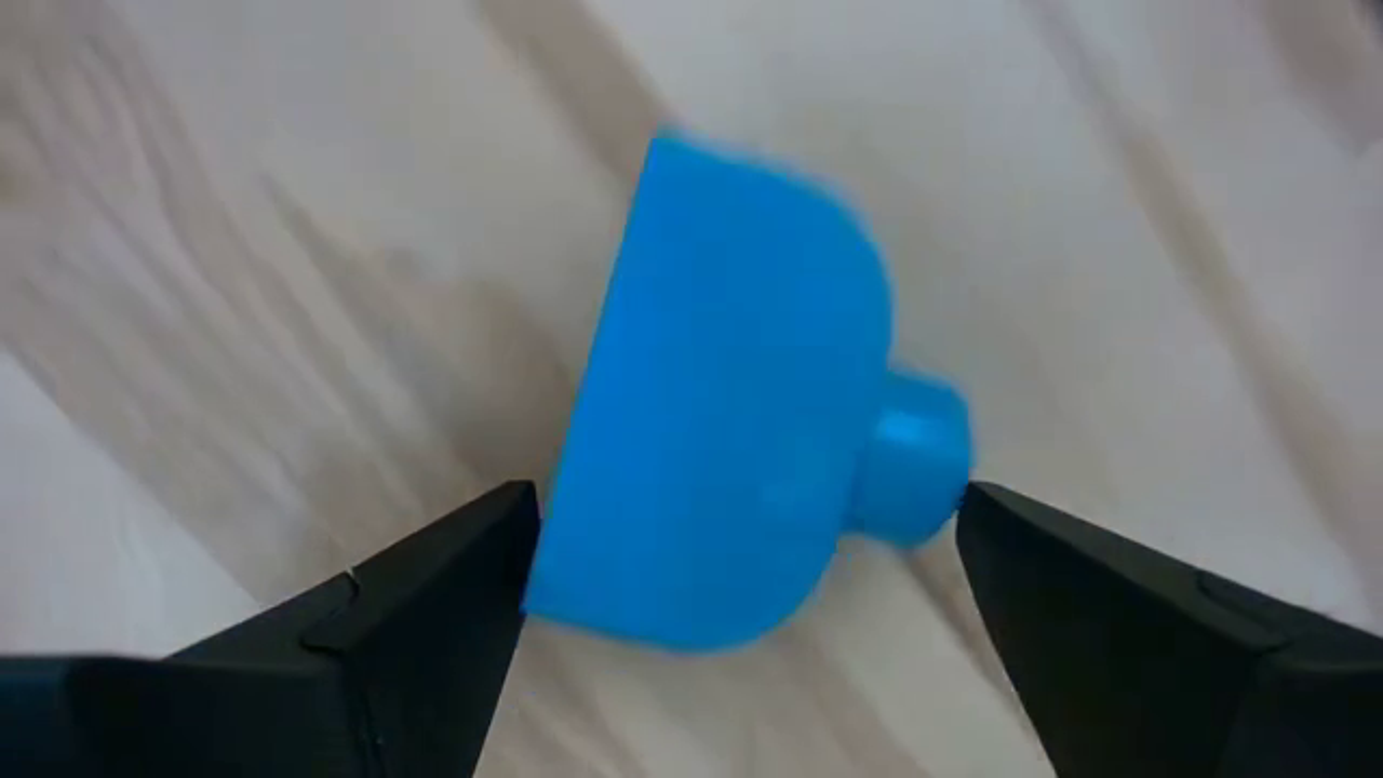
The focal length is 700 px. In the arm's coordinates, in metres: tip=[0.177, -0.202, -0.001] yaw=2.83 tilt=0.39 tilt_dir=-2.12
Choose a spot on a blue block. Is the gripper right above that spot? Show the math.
Blue block: at (727, 403)
Where the gripper would land: (760, 517)
Gap right in the picture ≈ -0.008 m
Gap up in the picture ≈ 0.017 m
Picture right, in the arm's axes = (cos(yaw), sin(yaw)) = (cos(2.83), sin(2.83)) = (-0.952, 0.307)
Picture up, in the arm's axes = (-sin(yaw), cos(yaw)) = (-0.307, -0.952)
Move = gap right * picture right + gap up * picture up = -0.008 * (-0.952, 0.307) + 0.017 * (-0.307, -0.952) = (0.002, -0.019) m
Target = tip + move = (0.177, -0.202) + (0.002, -0.019) = (0.179, -0.221) m
Length of the move = sqrt(0.002^2 + (-0.019)^2) = 0.019 m
Lined up (within 0.02 m)? 0.019 < 0.02, so yes
